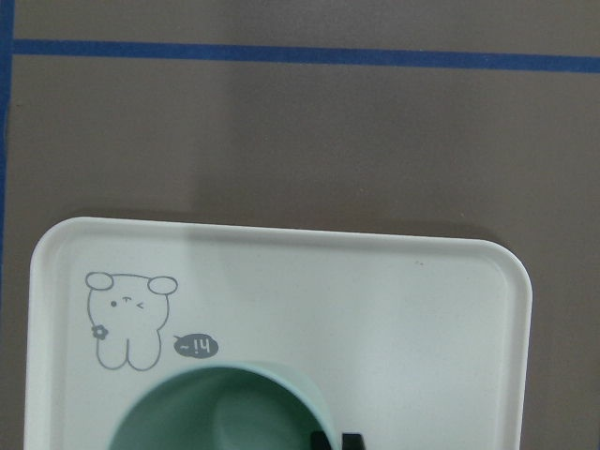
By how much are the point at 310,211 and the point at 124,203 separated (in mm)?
122

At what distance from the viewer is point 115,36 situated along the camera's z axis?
27.9 cm

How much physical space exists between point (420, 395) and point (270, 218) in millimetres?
148

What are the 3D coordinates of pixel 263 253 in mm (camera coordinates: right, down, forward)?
(-23, 19, 277)

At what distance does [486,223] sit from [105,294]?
0.818 feet

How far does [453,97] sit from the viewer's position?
273 millimetres

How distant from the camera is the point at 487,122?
27.3 centimetres

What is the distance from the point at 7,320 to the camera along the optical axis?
287 millimetres

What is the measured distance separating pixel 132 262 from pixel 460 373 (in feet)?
0.729

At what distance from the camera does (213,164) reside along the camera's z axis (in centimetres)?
28.0

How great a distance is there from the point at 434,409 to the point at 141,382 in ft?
0.625

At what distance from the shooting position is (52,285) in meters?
0.279

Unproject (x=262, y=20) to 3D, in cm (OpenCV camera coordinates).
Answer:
(-2.4, -13.0, 27.6)

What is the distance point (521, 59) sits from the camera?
271 millimetres

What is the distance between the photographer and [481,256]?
0.271m

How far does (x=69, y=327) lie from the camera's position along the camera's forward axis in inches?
11.13

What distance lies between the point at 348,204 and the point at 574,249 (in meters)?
0.146

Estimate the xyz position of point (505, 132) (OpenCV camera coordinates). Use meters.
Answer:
(0.130, -0.057, 0.273)
